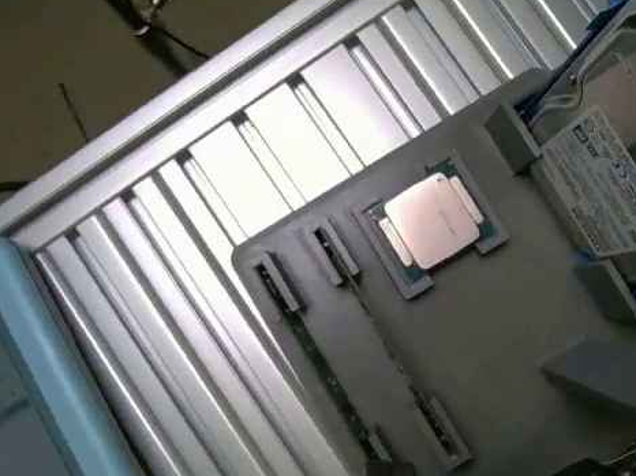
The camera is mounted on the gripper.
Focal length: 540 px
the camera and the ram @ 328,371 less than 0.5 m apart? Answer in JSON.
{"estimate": true}
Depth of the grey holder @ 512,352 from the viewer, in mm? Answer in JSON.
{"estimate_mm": 284}
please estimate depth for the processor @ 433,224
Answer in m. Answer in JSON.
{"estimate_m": 0.283}
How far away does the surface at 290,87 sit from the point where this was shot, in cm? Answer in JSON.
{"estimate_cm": 32.0}
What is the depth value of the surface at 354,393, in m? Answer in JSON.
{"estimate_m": 0.290}
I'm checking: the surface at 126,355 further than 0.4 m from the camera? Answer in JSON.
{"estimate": false}
